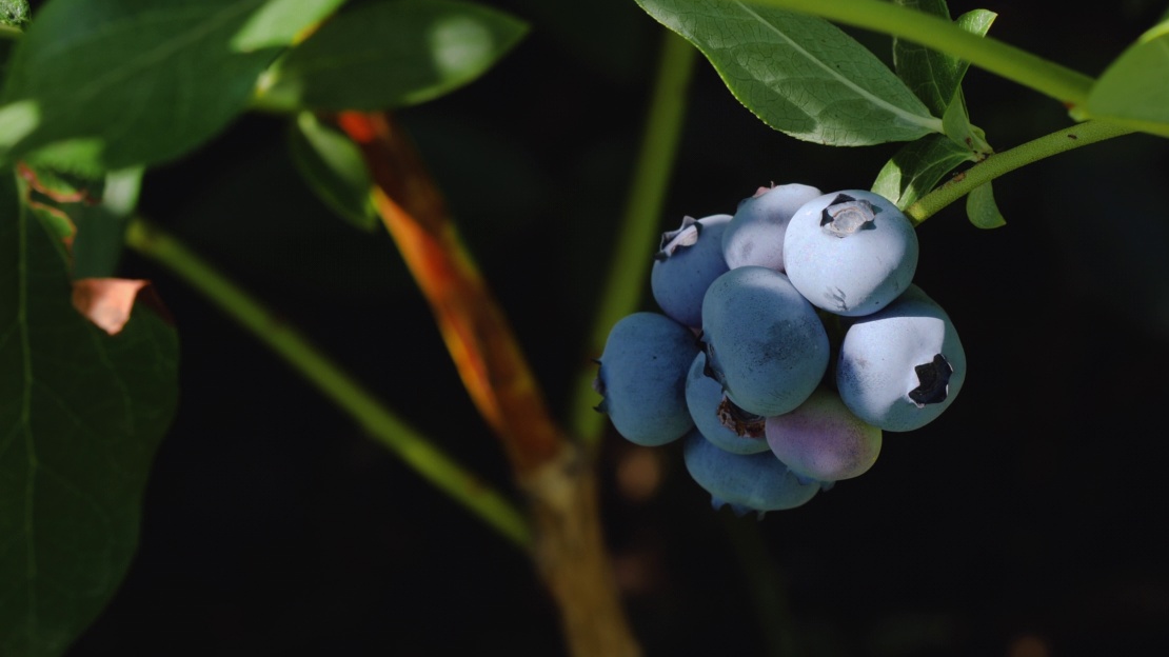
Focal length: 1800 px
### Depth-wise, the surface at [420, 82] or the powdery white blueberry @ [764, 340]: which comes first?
It's the powdery white blueberry @ [764, 340].

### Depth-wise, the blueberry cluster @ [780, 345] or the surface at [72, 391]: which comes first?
It's the blueberry cluster @ [780, 345].

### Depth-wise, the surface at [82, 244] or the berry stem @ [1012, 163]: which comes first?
It's the berry stem @ [1012, 163].

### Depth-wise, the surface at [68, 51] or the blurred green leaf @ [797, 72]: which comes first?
It's the surface at [68, 51].

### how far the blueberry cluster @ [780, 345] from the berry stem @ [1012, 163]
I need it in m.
0.031 meters or so.

